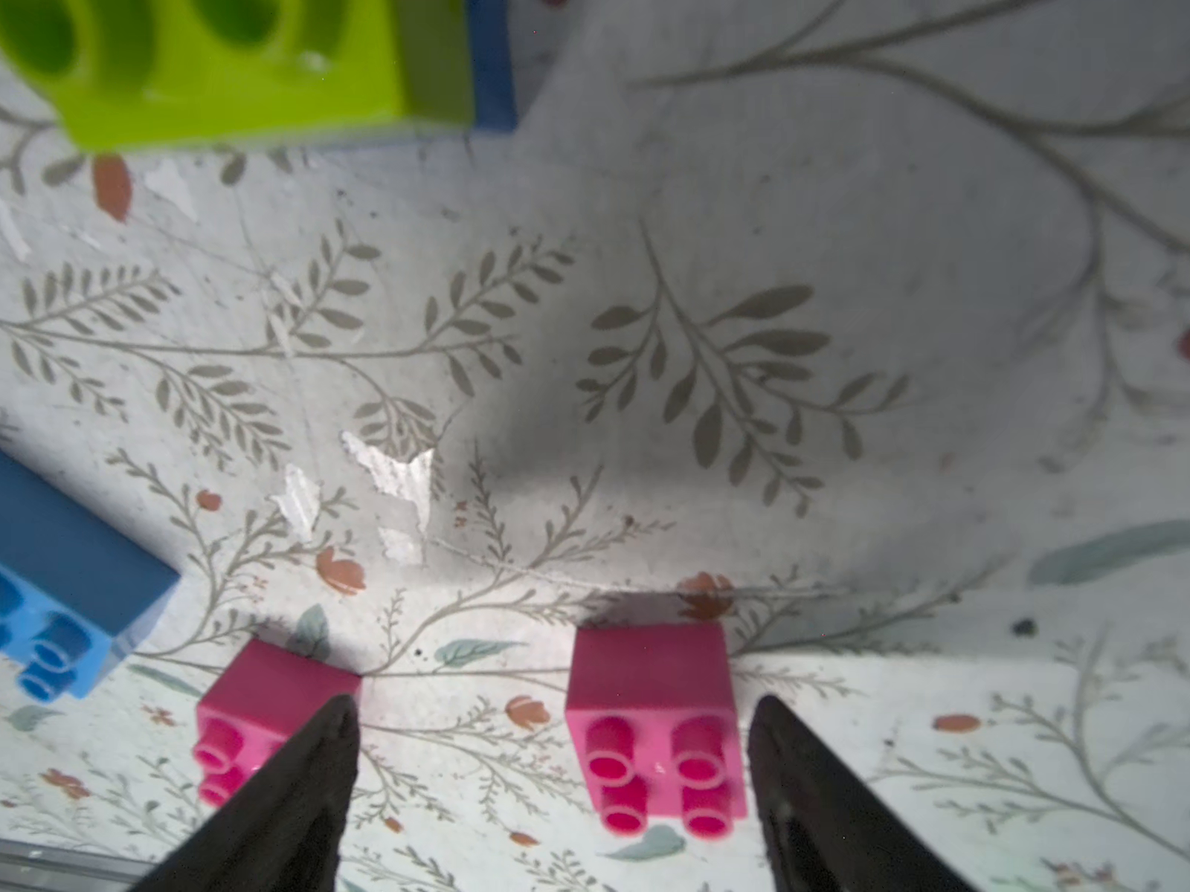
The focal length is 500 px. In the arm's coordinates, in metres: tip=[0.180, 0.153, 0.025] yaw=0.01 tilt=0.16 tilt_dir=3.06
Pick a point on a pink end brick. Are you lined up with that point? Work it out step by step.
Pink end brick: pixel (653, 726)
Spot straight below the gripper: (566, 711)
Offset right in the image ≈ 0.017 m
Offset up in the image ≈ 0.001 m
Image right, in the arm's axes = (cos(yaw), sin(yaw)) = (cos(0.01), sin(0.01)) = (1.000, 0.010)
Image up, in the arm's axes = (-sin(yaw), cos(yaw)) = (-0.010, 1.000)
Move = offset right × image right + offset up × image up = 0.017 × (1.000, 0.010) + 0.001 × (-0.010, 1.000) = (0.017, 0.001) m
New position = tip + move = (0.180, 0.153) + (0.017, 0.001) = (0.197, 0.154) m
Distance to move = √(0.017² + 0.001²) = 0.017 m
Lined up (within 0.02 m)? 0.017 < 0.02, so yes
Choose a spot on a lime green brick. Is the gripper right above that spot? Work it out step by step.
Lime green brick: pixel (152, 72)
Spot straight below the gripper: (566, 711)
Offset right in the image ≈ -0.030 m
Offset up in the image ≈ 0.093 m
Image right, in the arm's axes = (cos(yaw), sin(yaw)) = (cos(0.01), sin(0.01)) = (1.000, 0.010)
Image up, in the arm's axes = (-sin(yaw), cos(yaw)) = (-0.010, 1.000)
Move = offset right × image right + offset up × image up = -0.030 × (1.000, 0.010) + 0.093 × (-0.010, 1.000) = (-0.031, 0.093) m
New position = tip + move = (0.180, 0.153) + (-0.031, 0.093) = (0.149, 0.246) m
Distance to move = √((-0.031)² + 0.093²) = 0.098 m
Lined up (within 0.02 m)? 0.098 ≥ 0.02, so no
